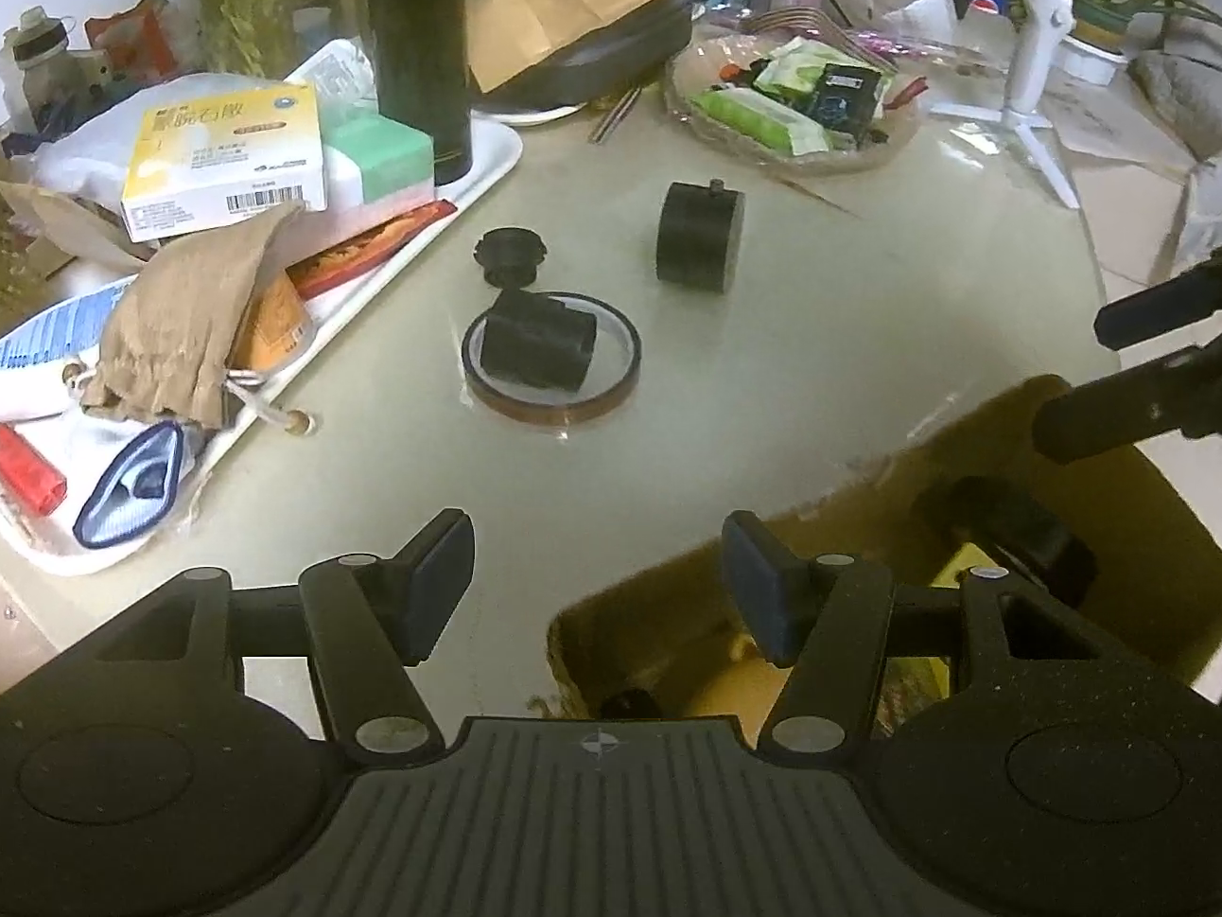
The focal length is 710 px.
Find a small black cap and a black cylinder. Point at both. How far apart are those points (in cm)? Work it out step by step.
Small black cap: pixel (511, 255), depth ≈ 37.7 cm
Black cylinder: pixel (700, 237), depth ≈ 36.1 cm
Difference in the image plane ≈ 10.1 cm
Depth difference = 37.7 − 36.1 = 1.6 cm
Total distance = √(difference in the image plane² + depth difference²) = √(10.1² + 1.6²) = 10.2 cm
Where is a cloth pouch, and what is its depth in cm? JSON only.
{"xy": [199, 312], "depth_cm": 27.0}
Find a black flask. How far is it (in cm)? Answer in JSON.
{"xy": [416, 9], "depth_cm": 38.7}
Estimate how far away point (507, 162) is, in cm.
46.5
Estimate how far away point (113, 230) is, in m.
0.30
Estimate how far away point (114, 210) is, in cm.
33.1
